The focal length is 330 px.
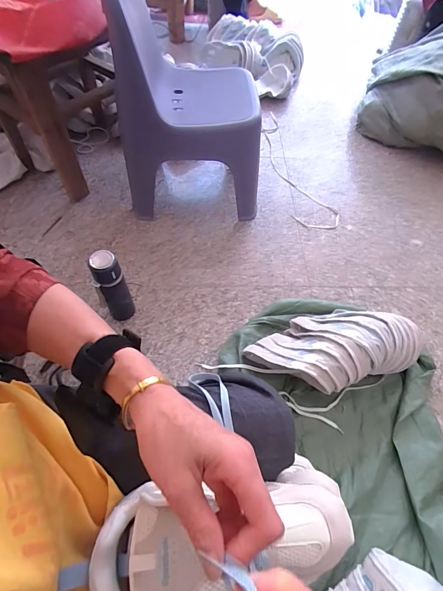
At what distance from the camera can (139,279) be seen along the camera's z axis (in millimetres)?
974

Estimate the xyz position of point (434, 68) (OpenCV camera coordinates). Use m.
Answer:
(0.777, -0.824, 1.154)

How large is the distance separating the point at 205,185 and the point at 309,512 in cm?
104.5

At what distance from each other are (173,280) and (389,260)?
0.695 meters

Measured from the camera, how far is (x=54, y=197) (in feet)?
3.536

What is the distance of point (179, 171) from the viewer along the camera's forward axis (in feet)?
3.929

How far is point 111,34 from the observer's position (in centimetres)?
71.9

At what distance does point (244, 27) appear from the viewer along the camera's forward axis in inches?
55.17

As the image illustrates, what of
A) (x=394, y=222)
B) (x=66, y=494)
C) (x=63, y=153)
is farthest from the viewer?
(x=394, y=222)

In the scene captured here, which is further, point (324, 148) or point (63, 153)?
point (324, 148)

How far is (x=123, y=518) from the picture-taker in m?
0.325

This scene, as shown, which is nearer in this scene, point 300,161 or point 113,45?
point 113,45

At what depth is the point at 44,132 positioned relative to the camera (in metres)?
0.853

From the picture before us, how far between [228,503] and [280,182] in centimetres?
112.3

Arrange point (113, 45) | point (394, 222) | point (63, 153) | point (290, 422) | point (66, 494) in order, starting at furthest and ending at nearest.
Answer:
point (394, 222) > point (63, 153) > point (113, 45) > point (290, 422) > point (66, 494)

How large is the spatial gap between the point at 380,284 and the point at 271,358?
49.3cm

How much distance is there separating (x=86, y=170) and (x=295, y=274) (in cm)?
79.4

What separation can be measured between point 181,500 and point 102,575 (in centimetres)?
14.3

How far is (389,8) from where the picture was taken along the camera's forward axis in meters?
1.975

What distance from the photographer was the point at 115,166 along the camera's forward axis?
115.0cm

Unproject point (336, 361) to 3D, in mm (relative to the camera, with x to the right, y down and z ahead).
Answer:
(247, 139, 710)

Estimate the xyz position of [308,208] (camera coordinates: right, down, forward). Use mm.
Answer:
(309, -307, 1149)
